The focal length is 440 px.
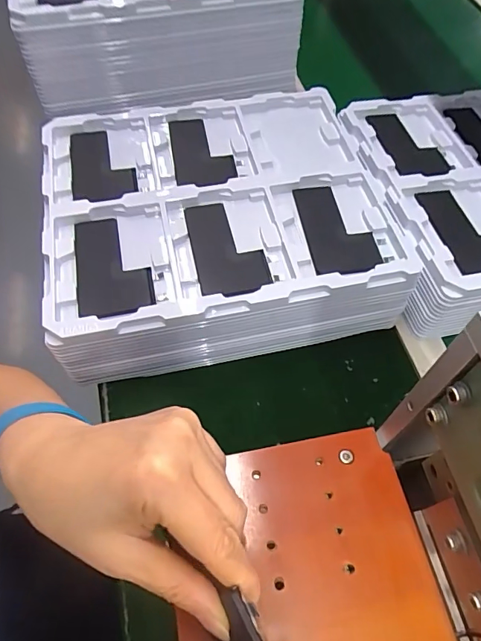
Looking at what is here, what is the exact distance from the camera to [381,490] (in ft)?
0.85

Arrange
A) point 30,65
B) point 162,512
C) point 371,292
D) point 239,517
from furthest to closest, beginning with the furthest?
point 30,65 → point 371,292 → point 239,517 → point 162,512

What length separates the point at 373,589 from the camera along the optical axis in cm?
23.0

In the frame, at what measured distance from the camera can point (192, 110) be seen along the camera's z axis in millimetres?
501

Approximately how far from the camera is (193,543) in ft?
0.57

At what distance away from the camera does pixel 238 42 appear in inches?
21.24

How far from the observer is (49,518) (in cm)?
19.5

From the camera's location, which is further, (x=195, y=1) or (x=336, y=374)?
(x=195, y=1)

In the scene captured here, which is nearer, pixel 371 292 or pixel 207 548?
pixel 207 548

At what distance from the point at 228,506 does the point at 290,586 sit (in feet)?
0.26

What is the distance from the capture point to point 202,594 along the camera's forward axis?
0.609 ft

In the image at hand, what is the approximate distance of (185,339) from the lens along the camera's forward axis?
380mm

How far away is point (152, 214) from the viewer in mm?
425

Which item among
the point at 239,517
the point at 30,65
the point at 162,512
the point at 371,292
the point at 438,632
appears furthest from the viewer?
the point at 30,65

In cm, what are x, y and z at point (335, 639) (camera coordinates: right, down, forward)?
(4.8, 16.3, 21.8)

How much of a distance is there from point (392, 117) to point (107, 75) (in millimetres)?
353

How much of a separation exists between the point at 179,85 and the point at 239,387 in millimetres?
394

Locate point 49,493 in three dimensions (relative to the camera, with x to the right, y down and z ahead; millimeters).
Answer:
(-85, 77, 196)

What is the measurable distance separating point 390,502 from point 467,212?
32.7cm

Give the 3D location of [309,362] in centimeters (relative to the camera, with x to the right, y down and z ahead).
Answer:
(6.7, 4.1, 42.9)

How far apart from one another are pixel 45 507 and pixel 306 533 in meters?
0.14

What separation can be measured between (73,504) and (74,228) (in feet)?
0.96
